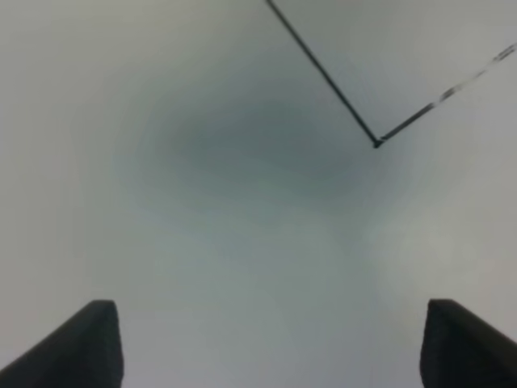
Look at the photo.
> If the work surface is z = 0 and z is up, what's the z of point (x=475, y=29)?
~0.0cm.
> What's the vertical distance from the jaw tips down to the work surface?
~16.0cm.
